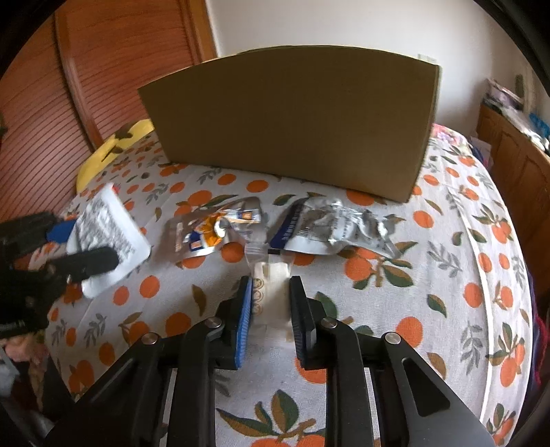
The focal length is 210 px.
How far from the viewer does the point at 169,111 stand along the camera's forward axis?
19.2 cm

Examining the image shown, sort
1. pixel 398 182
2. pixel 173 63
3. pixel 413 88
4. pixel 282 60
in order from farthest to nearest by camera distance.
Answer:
pixel 173 63 > pixel 398 182 > pixel 282 60 > pixel 413 88

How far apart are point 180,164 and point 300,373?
272 millimetres

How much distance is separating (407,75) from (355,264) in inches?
5.17

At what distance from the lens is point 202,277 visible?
14.2 cm

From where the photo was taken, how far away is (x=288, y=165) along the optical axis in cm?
19.0

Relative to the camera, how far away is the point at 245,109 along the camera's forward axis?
0.522ft

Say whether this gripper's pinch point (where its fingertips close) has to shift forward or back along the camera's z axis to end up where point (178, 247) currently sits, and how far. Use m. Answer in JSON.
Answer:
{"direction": "forward", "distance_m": 0.031}

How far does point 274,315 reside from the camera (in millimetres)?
103

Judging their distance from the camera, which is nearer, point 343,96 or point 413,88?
point 413,88

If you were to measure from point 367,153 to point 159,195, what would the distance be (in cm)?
21.8

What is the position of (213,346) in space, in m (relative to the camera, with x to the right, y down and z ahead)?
(-0.021, 0.044, 0.068)

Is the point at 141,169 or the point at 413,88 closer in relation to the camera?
the point at 413,88

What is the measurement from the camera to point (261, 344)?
107 millimetres

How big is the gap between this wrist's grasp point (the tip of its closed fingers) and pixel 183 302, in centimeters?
6.1

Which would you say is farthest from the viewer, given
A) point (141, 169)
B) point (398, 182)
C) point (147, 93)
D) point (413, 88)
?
point (141, 169)

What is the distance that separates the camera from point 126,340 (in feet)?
0.365

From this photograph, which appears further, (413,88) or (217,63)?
(217,63)

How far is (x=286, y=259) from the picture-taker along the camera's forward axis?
0.415ft

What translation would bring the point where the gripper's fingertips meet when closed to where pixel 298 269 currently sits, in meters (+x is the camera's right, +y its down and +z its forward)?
(0.018, -0.009, 0.008)

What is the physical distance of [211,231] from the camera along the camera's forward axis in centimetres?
15.1

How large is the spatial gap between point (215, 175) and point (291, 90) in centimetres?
12.8

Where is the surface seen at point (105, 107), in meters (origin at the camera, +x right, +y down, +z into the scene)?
(-0.624, -0.460, 0.524)

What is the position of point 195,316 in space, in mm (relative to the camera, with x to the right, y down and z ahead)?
(-48, 57, 123)

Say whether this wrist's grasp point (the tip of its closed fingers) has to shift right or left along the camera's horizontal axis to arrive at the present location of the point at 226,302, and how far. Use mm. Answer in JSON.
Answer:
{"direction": "left", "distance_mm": 21}

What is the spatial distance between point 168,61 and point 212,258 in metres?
1.080

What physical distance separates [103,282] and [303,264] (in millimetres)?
142
